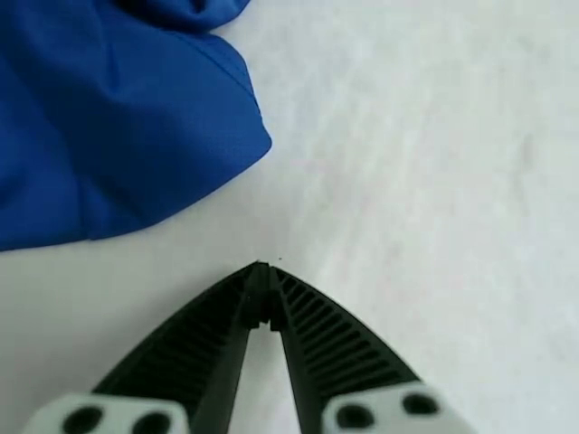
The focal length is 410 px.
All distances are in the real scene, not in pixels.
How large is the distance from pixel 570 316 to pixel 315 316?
83 mm

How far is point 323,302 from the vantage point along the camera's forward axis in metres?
0.109

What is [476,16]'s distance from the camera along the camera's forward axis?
13.5cm

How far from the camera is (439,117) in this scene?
134mm

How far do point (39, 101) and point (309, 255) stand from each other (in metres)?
0.094

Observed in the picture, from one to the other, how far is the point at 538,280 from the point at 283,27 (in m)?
0.117

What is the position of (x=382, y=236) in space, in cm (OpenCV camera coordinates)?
(3.1, 0.6, 13.4)

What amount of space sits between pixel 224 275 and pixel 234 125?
5.1 centimetres

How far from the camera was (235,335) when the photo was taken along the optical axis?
9.9cm

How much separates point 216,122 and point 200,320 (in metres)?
0.055

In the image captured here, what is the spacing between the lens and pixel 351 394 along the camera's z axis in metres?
0.078

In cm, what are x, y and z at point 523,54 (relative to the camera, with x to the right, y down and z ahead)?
(7.6, -5.2, 13.2)

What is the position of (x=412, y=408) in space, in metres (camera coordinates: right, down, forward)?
(0.023, 0.036, 0.076)

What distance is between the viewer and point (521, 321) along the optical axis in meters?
0.127

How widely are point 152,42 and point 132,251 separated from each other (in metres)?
0.070

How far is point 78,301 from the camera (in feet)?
0.478

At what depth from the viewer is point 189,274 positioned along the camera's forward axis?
0.463 feet

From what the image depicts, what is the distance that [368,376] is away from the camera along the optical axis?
8.4 centimetres
